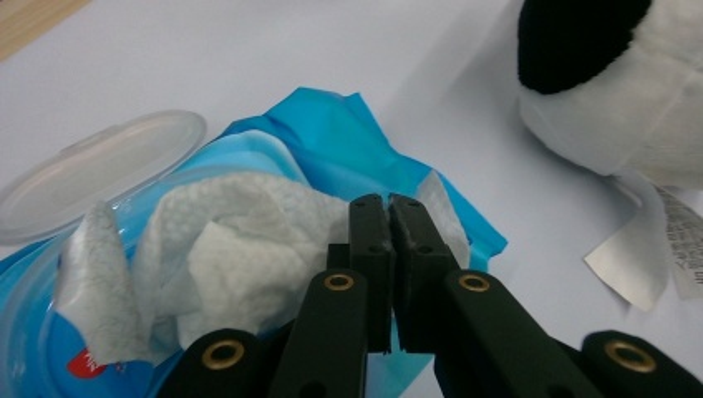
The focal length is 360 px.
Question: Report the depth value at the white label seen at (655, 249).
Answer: About 19.4 centimetres

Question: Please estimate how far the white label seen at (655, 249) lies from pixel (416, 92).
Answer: About 16.3 centimetres

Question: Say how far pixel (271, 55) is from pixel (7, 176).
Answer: About 17.2 centimetres

